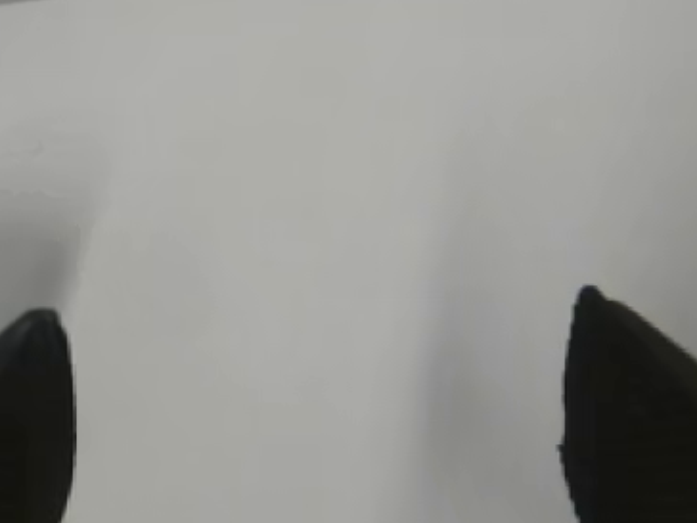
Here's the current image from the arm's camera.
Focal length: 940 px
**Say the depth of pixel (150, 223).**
33.4 cm.

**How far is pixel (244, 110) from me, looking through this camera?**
34.7 cm.

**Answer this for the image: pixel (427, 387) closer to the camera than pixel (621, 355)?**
No.

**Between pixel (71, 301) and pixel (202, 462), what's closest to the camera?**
Pixel (202, 462).

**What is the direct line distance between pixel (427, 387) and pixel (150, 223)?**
12.2 cm.

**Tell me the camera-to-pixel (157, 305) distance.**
31.6 cm.

